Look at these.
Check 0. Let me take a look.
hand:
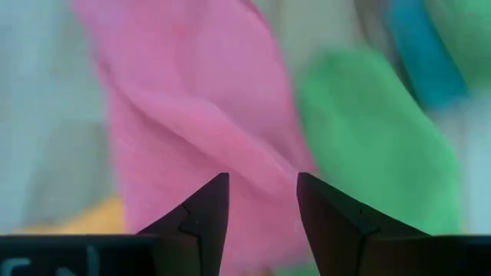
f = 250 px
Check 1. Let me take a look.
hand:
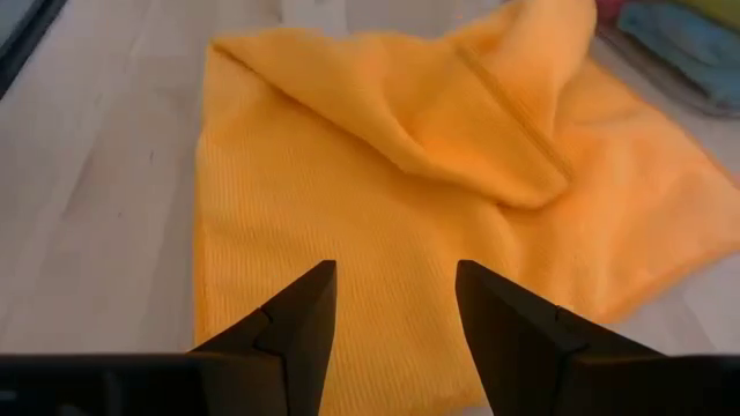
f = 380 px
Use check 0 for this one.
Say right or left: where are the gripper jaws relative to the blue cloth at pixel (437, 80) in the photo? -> left
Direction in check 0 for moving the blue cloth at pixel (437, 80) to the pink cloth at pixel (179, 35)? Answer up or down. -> up
